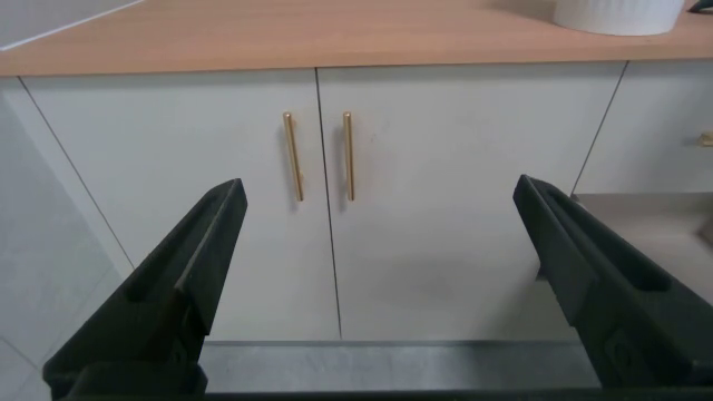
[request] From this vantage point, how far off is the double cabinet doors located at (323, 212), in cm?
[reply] Its depth is about 62.1 centimetres.
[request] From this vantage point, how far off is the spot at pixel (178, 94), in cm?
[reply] Its depth is about 48.5 centimetres.
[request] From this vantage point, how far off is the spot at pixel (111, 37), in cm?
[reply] Its depth is about 53.7 centimetres.
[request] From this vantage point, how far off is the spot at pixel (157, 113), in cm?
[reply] Its depth is about 50.3 centimetres.
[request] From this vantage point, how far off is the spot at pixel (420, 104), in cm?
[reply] Its depth is about 49.9 centimetres.
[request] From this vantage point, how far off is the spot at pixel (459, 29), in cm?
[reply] Its depth is about 52.5 centimetres.
